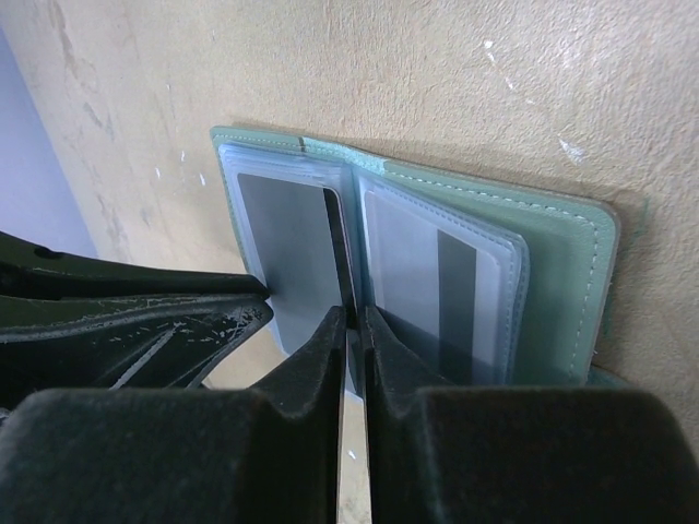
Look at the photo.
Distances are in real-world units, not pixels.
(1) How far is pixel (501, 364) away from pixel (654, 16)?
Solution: about 0.074 m
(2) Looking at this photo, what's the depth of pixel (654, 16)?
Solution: about 0.067 m
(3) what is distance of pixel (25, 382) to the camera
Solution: about 0.140 m
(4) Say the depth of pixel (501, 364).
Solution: about 0.104 m
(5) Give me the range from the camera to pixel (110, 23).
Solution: about 0.239 m
